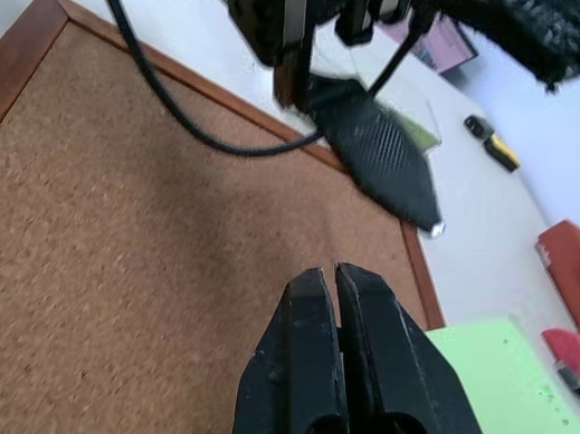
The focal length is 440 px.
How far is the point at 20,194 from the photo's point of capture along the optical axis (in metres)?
0.16

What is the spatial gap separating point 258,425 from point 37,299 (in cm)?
11.6

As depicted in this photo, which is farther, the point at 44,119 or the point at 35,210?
the point at 44,119

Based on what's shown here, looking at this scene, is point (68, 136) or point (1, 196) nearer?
point (1, 196)

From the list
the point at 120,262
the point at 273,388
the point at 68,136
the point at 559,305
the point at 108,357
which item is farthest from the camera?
the point at 559,305

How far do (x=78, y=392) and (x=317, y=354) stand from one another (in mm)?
104

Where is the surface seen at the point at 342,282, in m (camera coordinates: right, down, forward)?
(0.011, 0.014, 0.090)

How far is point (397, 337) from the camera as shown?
0.07m

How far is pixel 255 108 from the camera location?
30.9 cm

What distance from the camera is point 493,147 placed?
72.0 centimetres

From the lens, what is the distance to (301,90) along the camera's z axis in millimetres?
150

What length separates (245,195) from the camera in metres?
0.25

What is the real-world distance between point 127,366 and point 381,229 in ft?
0.71

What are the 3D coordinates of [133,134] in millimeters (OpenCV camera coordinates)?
(-78, -41, 219)

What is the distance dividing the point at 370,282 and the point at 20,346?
0.11 meters

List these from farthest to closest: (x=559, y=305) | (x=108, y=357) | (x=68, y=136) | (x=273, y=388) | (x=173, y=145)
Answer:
1. (x=559, y=305)
2. (x=173, y=145)
3. (x=68, y=136)
4. (x=108, y=357)
5. (x=273, y=388)

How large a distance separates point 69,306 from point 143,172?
3.11 inches

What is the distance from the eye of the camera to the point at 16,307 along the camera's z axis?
138 millimetres

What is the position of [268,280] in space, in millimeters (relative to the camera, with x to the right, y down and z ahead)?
(-11, 32, 218)

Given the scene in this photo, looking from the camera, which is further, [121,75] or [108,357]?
[121,75]

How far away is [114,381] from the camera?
0.470 feet

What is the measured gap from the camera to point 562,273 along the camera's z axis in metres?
0.54

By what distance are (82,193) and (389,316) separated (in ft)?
0.49
